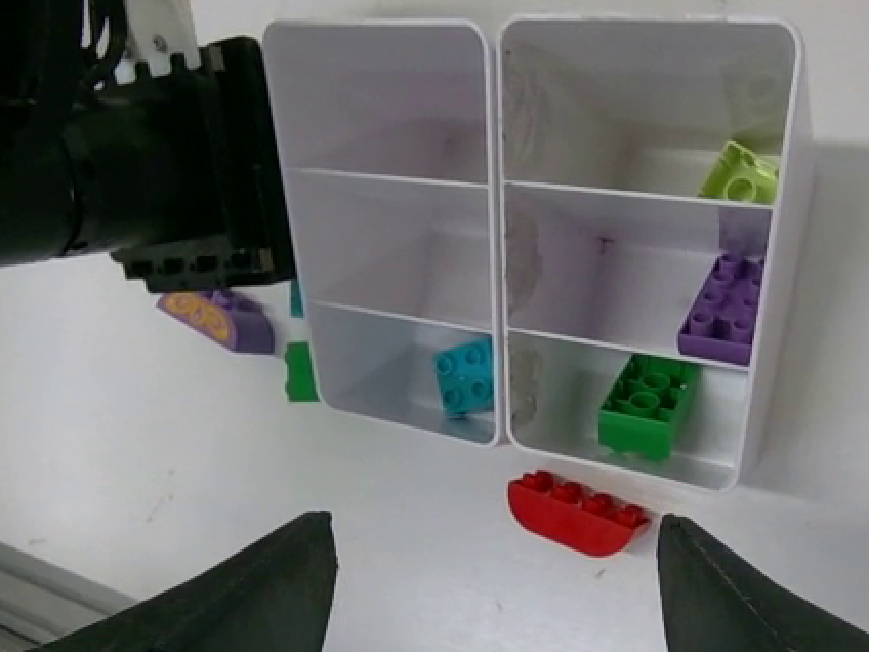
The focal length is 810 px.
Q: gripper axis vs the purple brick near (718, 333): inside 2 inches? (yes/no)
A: no
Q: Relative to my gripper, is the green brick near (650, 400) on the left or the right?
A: Relative to the gripper, the green brick near (650, 400) is on the right.
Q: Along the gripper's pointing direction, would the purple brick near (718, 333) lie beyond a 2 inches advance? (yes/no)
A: yes
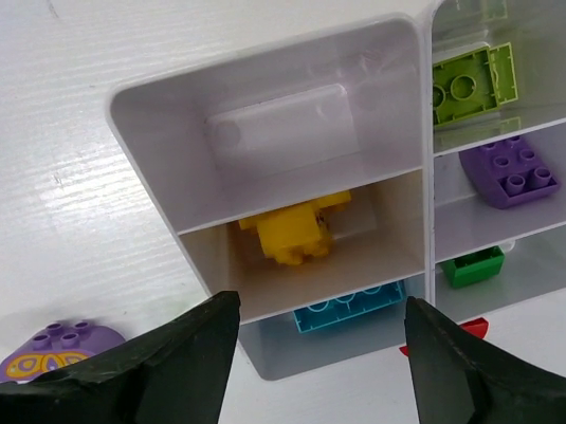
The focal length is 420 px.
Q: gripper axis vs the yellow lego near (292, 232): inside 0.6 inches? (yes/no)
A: no
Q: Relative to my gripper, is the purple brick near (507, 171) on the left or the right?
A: Relative to the gripper, the purple brick near (507, 171) is on the right.
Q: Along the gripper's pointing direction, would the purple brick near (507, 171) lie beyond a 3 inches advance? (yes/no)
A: yes
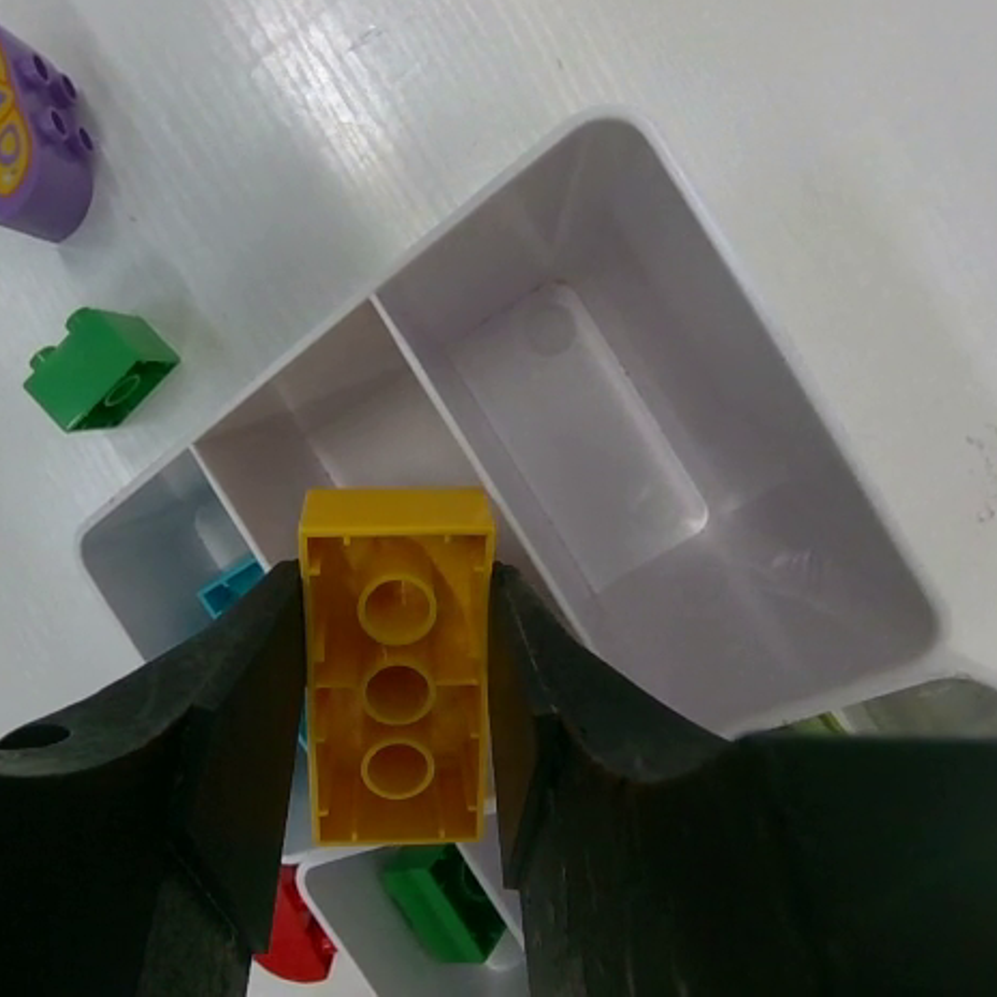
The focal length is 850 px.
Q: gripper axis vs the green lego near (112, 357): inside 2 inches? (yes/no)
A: no
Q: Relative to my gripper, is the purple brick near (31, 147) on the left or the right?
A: Relative to the gripper, the purple brick near (31, 147) is on the left.
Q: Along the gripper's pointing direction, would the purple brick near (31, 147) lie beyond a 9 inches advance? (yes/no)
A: no
